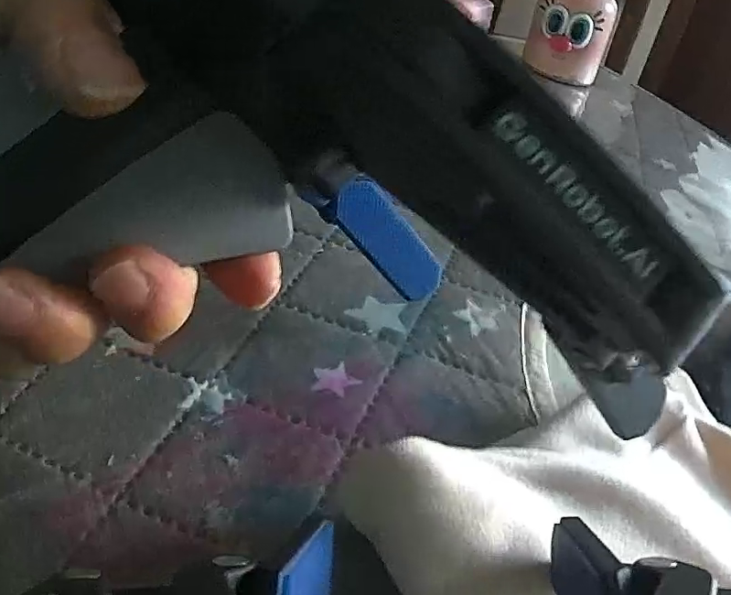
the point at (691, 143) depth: 63 centimeters.
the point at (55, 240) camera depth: 12 centimeters.
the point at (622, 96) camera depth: 70 centimeters.
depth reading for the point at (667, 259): 10 centimeters.
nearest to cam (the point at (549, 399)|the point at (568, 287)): The point at (568, 287).
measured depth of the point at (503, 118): 10 centimeters.
